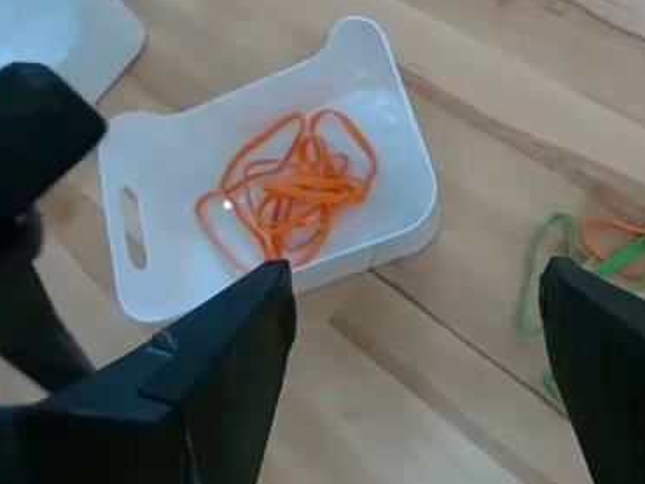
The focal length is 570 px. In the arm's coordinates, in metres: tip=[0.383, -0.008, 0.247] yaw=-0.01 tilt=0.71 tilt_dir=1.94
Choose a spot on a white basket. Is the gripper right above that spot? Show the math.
White basket: at (168, 152)
Going straight down, the gripper lands at: (519, 344)
Gap right in the picture ≈ -0.240 m
Gap up in the picture ≈ 0.136 m
Picture right, in the arm's axes = (cos(yaw), sin(yaw)) = (cos(-0.01), sin(-0.01)) = (1.000, -0.010)
Picture up, in the arm's axes = (-sin(yaw), cos(yaw)) = (0.010, 1.000)
Move = gap right × picture right + gap up × picture up = -0.240 × (1.000, -0.010) + 0.136 × (0.010, 1.000) = (-0.239, 0.138) m
New position = tip + move = (0.383, -0.008) + (-0.239, 0.138) = (0.144, 0.130) m
Length of the move = √((-0.239)² + 0.138²) = 0.276 m
Lined up (within 0.02 m)? 0.276 ≥ 0.02, so no
